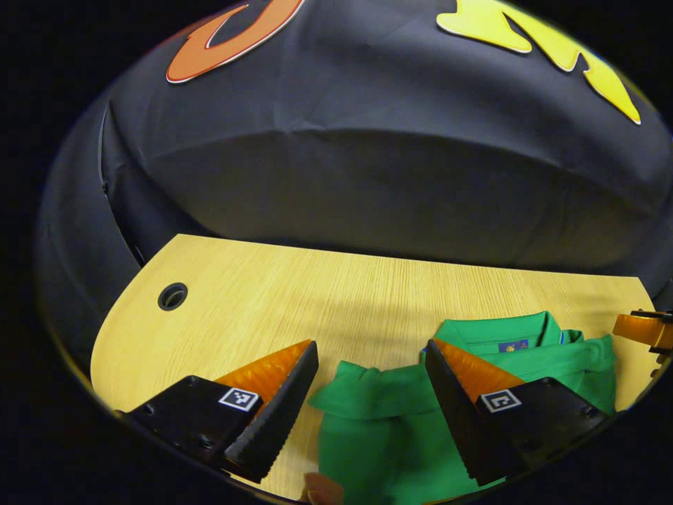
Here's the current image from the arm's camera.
[request] Could you estimate how far point (343, 405) is from the camera in inches?
[reply] 5.2 inches
[request] I'd like the distance from the camera to point (270, 137). Measure in inches.
[reply] 8.0 inches
[request] For this image, is the camera closer to point (250, 245) or not, when compared with point (502, 111)?
[reply] no
[request] From the camera, how far is point (487, 156) in inches?
[reply] 6.1 inches
[request] Figure out whether point (291, 243) or point (331, 386) is nearer the camera.
[reply] point (331, 386)
[request] What's the spatial distance between point (270, 137) and point (331, 386) in inches?
[reply] 10.6 inches
